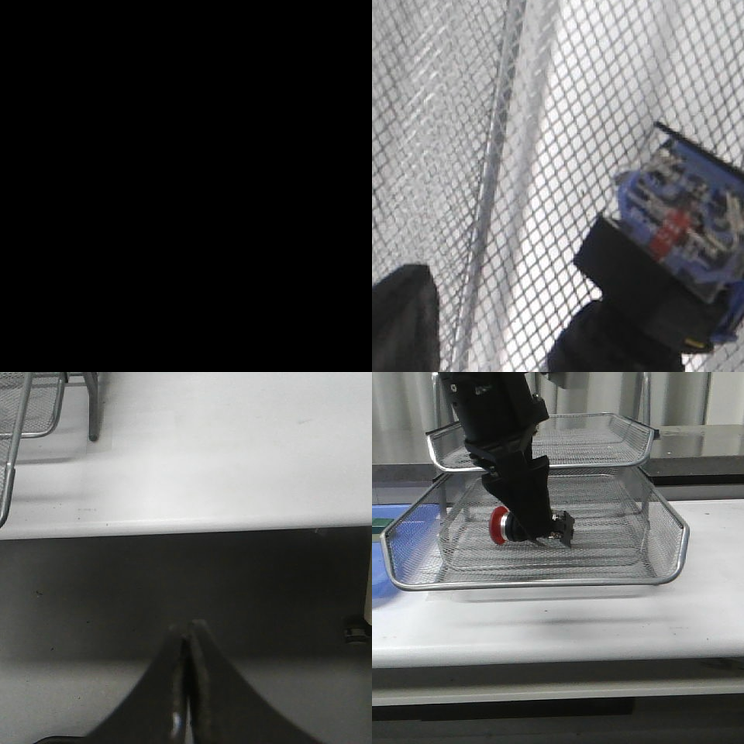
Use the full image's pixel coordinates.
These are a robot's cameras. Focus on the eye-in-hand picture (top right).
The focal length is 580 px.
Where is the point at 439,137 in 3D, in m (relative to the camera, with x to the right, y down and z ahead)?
(-0.051, -0.021, 0.256)

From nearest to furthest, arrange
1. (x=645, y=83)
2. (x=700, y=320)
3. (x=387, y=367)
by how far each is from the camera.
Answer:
(x=387, y=367) → (x=700, y=320) → (x=645, y=83)

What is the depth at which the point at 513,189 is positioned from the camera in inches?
10.02

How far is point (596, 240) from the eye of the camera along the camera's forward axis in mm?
139

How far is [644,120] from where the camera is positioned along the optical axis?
0.791 ft

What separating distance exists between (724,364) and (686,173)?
145mm

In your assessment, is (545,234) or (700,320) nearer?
(700,320)

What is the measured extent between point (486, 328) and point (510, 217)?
53mm

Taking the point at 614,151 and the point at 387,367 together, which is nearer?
the point at 387,367

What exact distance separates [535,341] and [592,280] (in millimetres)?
137

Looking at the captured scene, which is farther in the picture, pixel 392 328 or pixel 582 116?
pixel 582 116

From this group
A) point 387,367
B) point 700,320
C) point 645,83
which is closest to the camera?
point 387,367

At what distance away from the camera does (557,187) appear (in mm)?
251

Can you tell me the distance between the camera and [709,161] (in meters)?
0.130

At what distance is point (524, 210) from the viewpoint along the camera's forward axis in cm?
25.5

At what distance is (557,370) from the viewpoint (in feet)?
0.436

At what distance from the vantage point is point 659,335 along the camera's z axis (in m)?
0.128

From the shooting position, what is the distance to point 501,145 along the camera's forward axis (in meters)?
0.253

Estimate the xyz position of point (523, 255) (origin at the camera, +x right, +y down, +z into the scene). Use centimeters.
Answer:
(-1.5, 3.0, 25.8)

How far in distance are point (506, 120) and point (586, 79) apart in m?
0.039

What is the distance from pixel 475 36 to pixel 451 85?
2.3 centimetres

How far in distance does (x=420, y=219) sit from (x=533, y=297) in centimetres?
6.1

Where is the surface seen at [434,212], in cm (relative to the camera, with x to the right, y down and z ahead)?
(-5.4, 1.2, 26.1)
